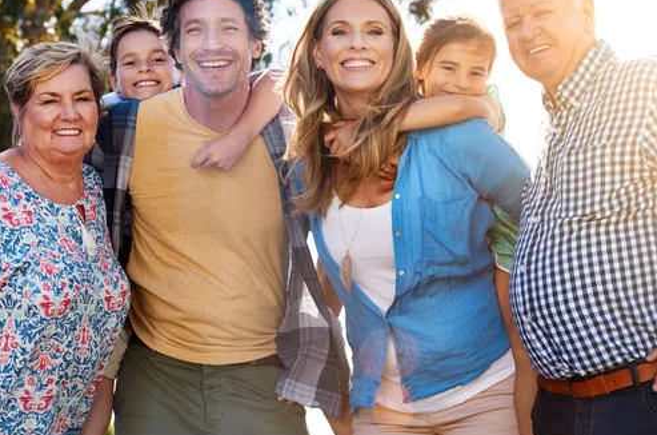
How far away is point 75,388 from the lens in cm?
360

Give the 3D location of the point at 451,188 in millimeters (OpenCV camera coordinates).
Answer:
(409, -96, 3335)

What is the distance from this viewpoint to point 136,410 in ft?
12.8

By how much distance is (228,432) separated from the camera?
3.84 m

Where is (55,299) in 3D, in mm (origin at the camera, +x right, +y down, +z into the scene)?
(-915, 274, 3361)

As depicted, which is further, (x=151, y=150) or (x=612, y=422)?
(x=151, y=150)

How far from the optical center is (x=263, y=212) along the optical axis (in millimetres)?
3886

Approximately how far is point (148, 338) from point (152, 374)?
0.14m

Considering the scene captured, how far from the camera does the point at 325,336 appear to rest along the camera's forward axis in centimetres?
378

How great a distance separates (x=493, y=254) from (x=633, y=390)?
79 centimetres

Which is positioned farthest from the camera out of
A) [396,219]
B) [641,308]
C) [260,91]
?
[260,91]

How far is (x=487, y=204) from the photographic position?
135 inches

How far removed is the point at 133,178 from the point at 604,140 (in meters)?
1.87

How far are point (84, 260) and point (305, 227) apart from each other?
0.83 m

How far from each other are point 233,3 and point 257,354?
139 centimetres

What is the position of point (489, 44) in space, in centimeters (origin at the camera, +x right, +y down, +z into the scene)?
(63, -68, 392)

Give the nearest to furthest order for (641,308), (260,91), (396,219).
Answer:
(641,308), (396,219), (260,91)

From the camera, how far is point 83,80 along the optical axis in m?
3.61

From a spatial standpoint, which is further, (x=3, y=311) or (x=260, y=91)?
(x=260, y=91)

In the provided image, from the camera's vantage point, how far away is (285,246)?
157 inches

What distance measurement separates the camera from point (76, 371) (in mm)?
3570

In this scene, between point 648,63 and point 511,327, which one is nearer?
point 648,63

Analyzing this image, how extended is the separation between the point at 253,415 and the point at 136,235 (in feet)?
2.76
